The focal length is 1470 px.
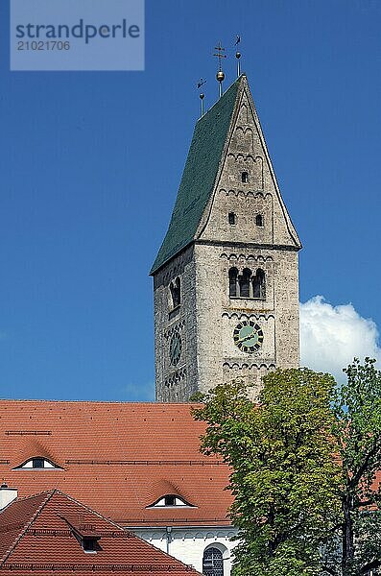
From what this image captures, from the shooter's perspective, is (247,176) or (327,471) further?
(247,176)

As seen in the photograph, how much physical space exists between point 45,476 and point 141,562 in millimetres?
16261

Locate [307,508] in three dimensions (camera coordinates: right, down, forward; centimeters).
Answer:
(345, 648, 4325)

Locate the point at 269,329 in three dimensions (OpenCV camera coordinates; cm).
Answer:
(373, 198, 6969)

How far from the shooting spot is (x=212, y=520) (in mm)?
53031

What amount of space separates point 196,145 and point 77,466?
2534cm

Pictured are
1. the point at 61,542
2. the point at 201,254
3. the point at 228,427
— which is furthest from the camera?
the point at 201,254

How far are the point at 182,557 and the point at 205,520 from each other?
1537 millimetres

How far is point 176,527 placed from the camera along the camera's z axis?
52750mm

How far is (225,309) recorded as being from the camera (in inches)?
2717

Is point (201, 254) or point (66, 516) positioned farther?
point (201, 254)

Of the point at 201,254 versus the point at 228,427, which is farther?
the point at 201,254

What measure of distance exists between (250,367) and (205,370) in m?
2.27

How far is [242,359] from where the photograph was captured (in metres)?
68.7

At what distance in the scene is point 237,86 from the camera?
71.7 meters

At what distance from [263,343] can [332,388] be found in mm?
23962

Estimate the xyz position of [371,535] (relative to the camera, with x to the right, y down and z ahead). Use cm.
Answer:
(538, 732, 4356)

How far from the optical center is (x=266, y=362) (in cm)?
6912

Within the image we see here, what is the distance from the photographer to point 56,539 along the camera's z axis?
37219 millimetres

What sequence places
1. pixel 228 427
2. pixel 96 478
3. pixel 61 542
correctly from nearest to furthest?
pixel 61 542 → pixel 228 427 → pixel 96 478

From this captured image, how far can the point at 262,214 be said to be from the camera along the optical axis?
7125 centimetres

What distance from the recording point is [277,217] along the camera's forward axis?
71.4 m

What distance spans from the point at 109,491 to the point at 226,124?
24.3 m
